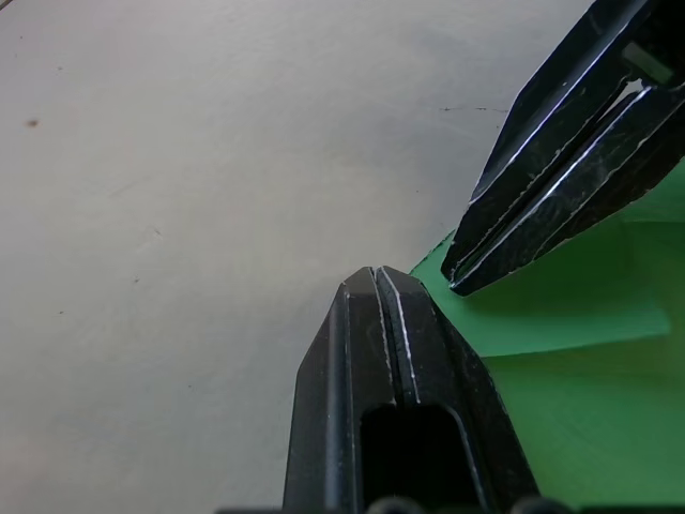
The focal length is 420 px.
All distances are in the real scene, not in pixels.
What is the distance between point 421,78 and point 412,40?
22 millimetres

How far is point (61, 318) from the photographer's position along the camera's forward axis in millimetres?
105

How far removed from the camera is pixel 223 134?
13.5 cm

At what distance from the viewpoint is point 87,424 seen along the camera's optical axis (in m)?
0.092

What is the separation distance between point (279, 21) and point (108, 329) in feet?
0.428

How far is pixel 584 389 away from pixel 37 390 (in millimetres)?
122

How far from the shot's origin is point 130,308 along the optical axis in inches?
4.14

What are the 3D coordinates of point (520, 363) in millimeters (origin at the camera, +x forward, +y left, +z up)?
(92, -39, -24)

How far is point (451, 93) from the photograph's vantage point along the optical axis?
14.1 cm

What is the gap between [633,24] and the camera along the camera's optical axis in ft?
0.259

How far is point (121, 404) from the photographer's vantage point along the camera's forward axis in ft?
0.307

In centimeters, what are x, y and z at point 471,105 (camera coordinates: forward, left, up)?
(13.8, -4.2, 4.9)

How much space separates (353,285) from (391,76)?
0.307 ft

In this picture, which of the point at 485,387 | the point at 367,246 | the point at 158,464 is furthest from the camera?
the point at 367,246

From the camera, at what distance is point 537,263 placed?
4.14 inches

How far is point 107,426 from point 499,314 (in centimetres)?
9.2

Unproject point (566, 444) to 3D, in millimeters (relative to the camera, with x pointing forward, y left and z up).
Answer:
(84, -45, -38)

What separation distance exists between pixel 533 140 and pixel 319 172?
60 mm

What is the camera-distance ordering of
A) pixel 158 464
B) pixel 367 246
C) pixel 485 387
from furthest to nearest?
pixel 367 246
pixel 158 464
pixel 485 387

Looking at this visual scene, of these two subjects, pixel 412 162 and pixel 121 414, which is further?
pixel 412 162

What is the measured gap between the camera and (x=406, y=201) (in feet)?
0.389

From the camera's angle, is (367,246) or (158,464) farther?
(367,246)

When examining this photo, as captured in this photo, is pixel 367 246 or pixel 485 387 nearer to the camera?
pixel 485 387
